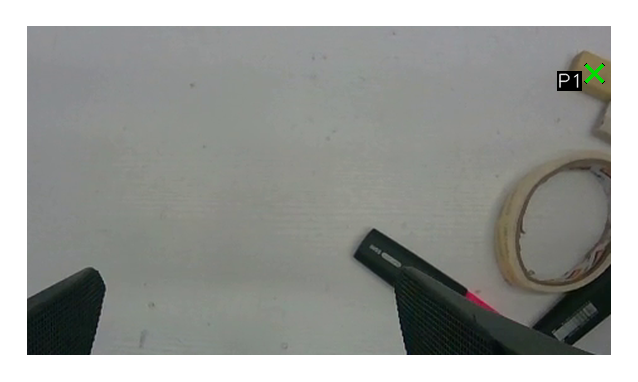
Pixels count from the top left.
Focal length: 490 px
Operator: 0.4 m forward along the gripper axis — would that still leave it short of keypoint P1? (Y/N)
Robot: N
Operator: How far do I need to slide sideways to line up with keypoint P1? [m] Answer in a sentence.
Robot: With respect to the gripper tips, the lateral displacement of keypoint P1 is 0.232 m right.
